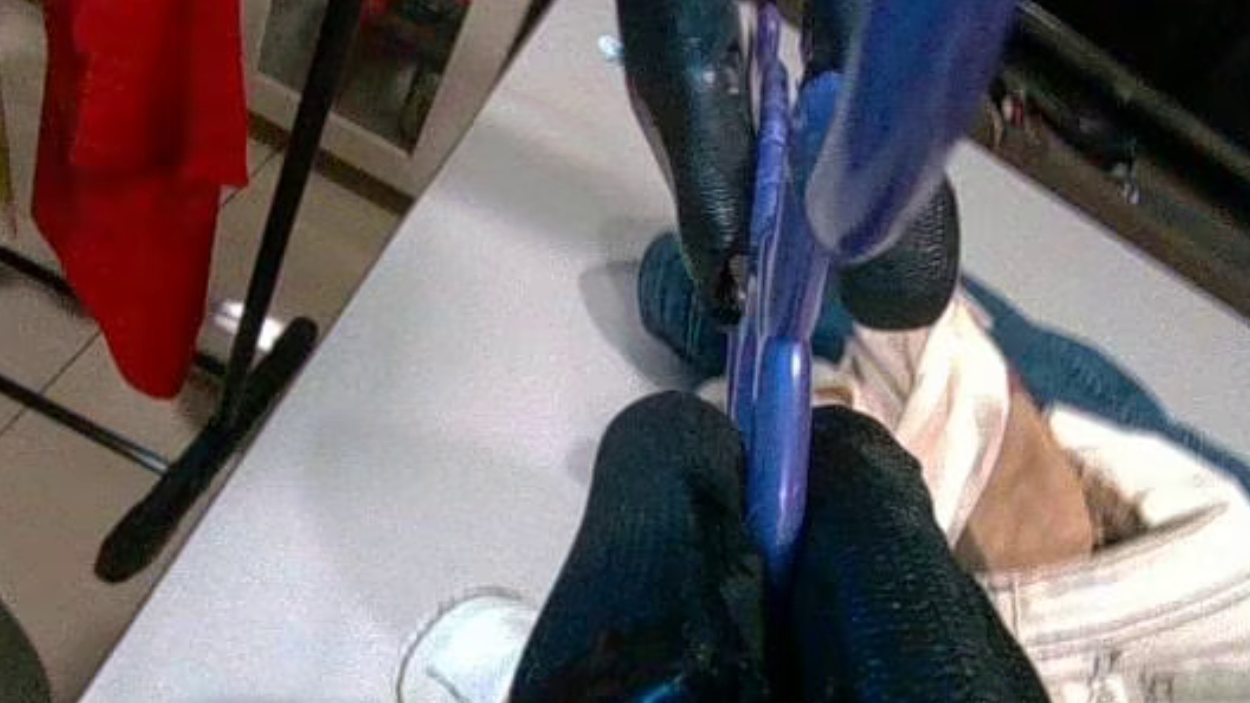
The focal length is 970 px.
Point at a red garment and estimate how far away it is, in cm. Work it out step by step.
Location: (143, 69)
Edge pixels: (42, 86), (246, 97)
Apparent size = sqrt((246 - 42)**2 + (97 - 86)**2) = 204 px
Physical size ~ 15.3 cm
Distance = focal length * physical size / apparent size = 970 * 15.3 / 204 = 72.8 cm
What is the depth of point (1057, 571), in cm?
34.9
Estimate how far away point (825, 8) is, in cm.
14.5
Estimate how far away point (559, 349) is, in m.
0.43
